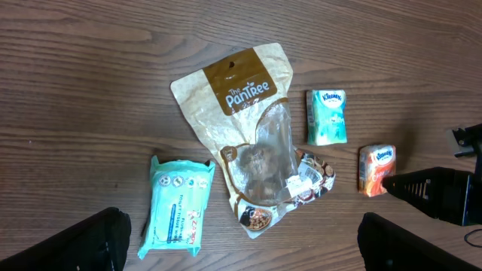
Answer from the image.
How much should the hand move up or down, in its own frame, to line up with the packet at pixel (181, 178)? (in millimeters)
Shift 102 mm down.
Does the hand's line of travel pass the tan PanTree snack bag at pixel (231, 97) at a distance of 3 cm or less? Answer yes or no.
yes
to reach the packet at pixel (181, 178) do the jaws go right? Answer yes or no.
no
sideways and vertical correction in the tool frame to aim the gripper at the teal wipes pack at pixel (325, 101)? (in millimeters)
Move 111 mm right and 29 mm down.
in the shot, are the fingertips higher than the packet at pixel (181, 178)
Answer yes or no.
No.
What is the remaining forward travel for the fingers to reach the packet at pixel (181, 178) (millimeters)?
Roughly 171 mm ahead of the tips.
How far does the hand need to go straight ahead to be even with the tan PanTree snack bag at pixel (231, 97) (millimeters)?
Something like 205 mm.
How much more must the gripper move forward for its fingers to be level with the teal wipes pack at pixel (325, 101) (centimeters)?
Approximately 24.0 cm.
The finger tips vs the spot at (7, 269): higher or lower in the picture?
The finger tips are higher in the picture.
